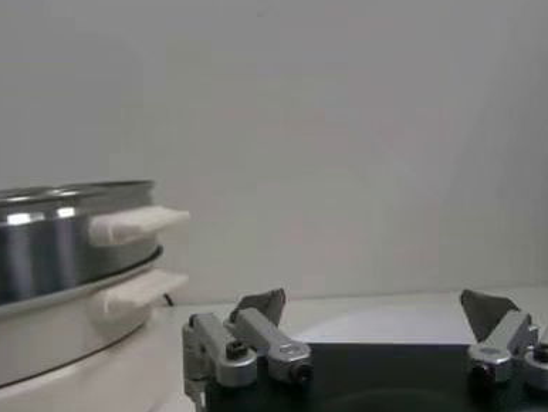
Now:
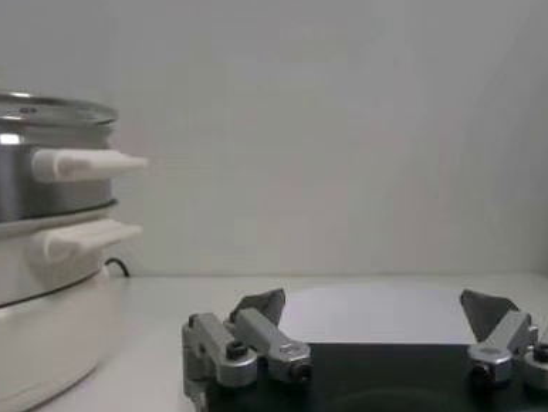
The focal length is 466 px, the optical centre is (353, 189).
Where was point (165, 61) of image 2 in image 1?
[193, 99]
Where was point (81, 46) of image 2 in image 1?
[114, 89]
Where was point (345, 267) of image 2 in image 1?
[377, 288]
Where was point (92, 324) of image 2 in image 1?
[147, 370]
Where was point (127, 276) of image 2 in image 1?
[171, 305]
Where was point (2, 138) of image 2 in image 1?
[60, 212]
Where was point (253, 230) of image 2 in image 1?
[286, 257]
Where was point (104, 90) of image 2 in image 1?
[138, 130]
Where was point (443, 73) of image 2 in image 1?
[463, 93]
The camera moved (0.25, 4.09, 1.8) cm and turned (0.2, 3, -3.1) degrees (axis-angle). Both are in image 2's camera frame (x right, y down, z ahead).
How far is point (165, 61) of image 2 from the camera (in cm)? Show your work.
In image 1: (193, 99)
Lens distortion: small
With the camera's turn undone = (193, 99) rotated by (-0.2, -3, 3.1) degrees = (171, 90)
Parallax in y = 90 - 61 = 29 px
Pixels from centre = 90 - 189 = -99 px
Depth = (focal length * move down - pixels from centre * move ahead) / parallax = (466 * 4.09 - (-99) * 1.8) / 29 = (1905.94 - (-178.2)) / 29 = 2084.14 / 29 = 71.9 cm
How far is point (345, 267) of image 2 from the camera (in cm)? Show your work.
In image 1: (377, 288)
Lens distortion: small
With the camera's turn undone = (377, 288) rotated by (-0.2, -3, 3.1) degrees = (347, 290)
Parallax in y = 290 - 267 = 23 px
Pixels from centre = 290 - 189 = 101 px
Depth = (focal length * move down - pixels from centre * move ahead) / parallax = (466 * 4.09 - 101 * 1.8) / 23 = (1905.94 - 181.8) / 23 = 1724.14 / 23 = 75.0 cm
